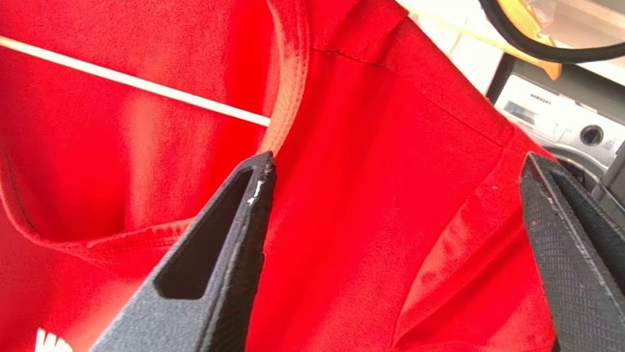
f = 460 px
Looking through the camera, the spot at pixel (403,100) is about 9 in away.
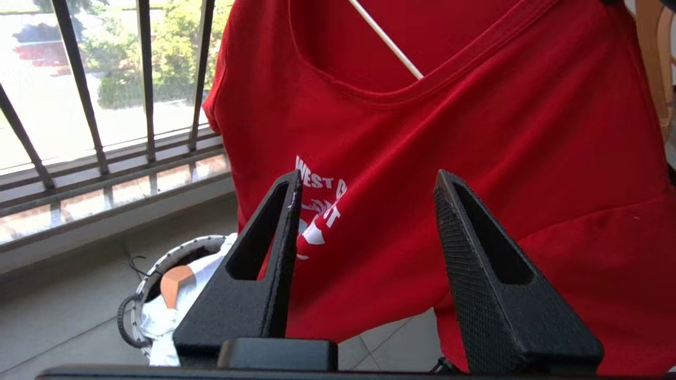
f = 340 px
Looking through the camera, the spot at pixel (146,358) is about 32 in away.
